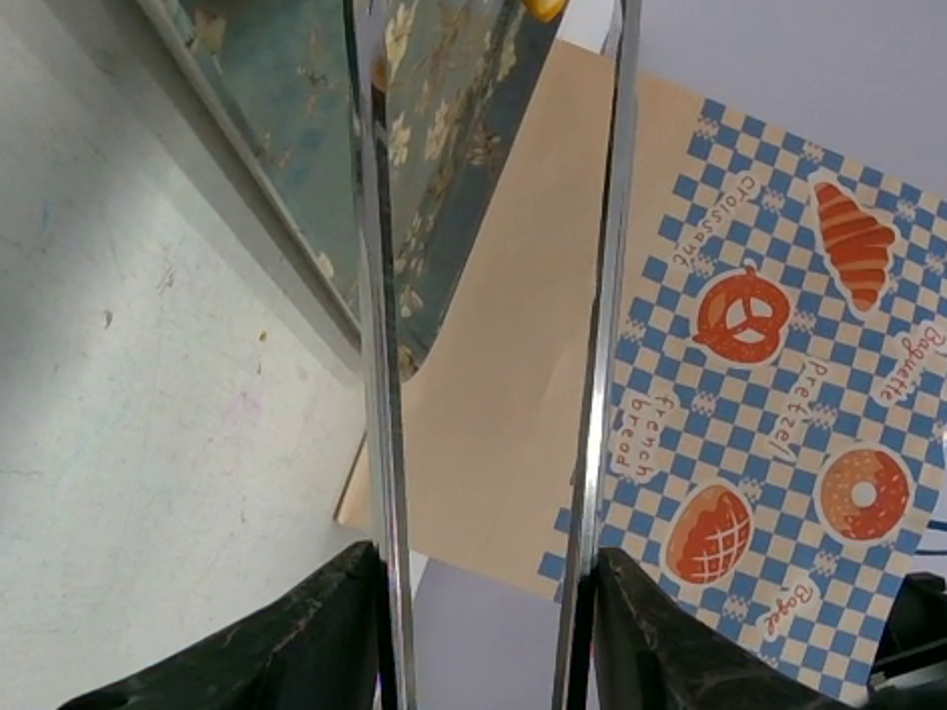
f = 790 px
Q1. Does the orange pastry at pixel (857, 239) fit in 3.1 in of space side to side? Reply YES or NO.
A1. YES

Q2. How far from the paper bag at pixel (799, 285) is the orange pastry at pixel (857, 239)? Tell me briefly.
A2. Just about 1.6 in.

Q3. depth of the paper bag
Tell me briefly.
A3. Depth: 16.3 in.

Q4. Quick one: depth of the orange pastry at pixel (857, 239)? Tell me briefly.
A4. It's about 16.4 in away.

